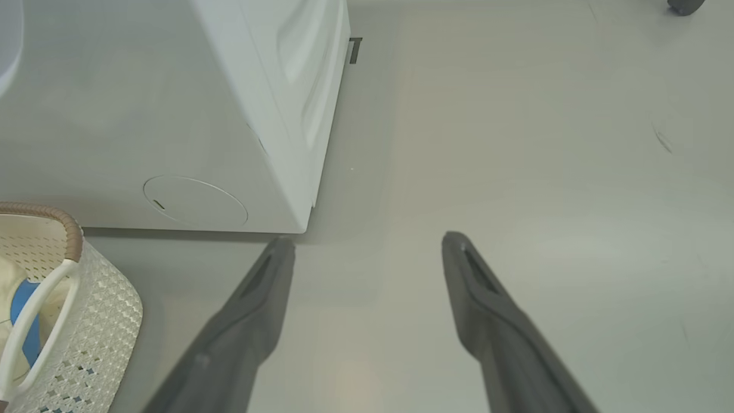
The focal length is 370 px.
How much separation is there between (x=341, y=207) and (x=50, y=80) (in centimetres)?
29.9

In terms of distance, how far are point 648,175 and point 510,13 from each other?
0.380 metres

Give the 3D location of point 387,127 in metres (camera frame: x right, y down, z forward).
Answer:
(0.029, -0.112, 0.538)

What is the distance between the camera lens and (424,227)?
44.1cm

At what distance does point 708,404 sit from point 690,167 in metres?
0.273

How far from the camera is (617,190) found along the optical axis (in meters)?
0.442

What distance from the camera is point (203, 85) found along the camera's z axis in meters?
0.251

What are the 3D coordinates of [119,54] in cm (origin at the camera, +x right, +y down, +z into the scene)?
(-15.7, -9.6, 23.6)

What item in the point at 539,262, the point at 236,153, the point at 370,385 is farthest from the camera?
the point at 539,262

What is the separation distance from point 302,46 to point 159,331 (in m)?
0.341

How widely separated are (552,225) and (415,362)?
0.215 metres

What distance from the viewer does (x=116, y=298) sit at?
359mm

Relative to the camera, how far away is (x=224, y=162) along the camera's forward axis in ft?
1.059

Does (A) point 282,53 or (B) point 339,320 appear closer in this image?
(A) point 282,53

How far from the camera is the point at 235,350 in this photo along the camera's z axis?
7.5cm

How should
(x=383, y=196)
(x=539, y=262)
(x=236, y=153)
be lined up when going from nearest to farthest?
1. (x=236, y=153)
2. (x=539, y=262)
3. (x=383, y=196)

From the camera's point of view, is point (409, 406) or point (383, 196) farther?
point (383, 196)

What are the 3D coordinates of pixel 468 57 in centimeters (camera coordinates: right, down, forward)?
(16.4, -24.1, 60.5)

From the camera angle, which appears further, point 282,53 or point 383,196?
point 383,196

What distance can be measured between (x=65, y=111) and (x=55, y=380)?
0.209m

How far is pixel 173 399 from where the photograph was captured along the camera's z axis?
62 millimetres

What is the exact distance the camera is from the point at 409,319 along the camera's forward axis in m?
0.384

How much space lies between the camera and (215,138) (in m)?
0.299
